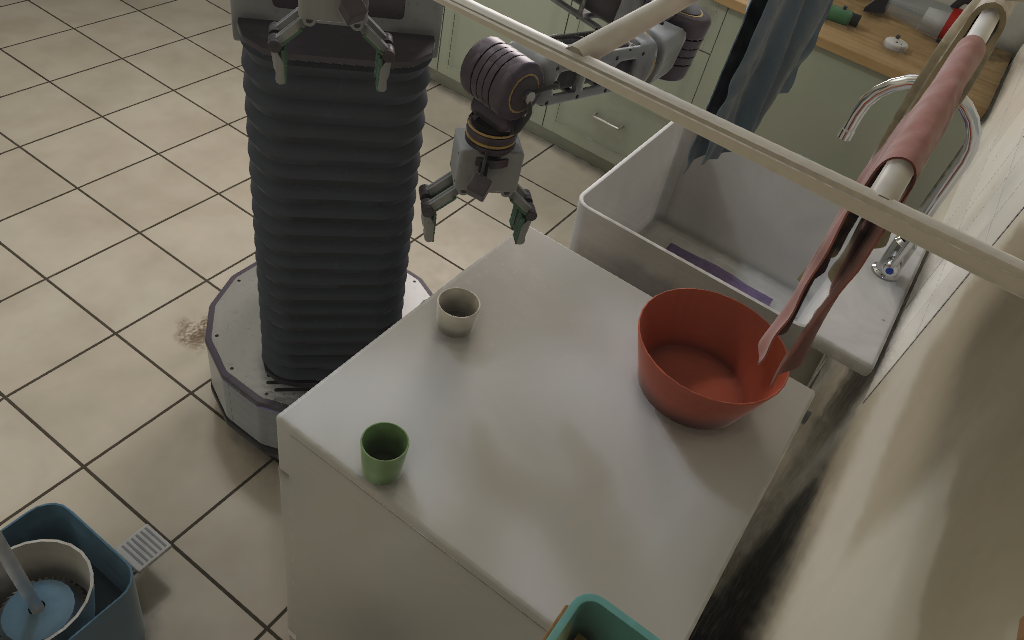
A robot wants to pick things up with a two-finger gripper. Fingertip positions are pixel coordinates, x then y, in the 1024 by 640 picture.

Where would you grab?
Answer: [[430, 325], [480, 331]]

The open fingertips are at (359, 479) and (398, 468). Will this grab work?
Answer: No

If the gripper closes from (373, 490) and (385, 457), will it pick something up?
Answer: Yes

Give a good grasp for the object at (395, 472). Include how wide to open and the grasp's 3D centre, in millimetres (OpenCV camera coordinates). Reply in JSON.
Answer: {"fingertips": [[351, 474], [415, 471]], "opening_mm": 78, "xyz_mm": [-157, 188, 930]}

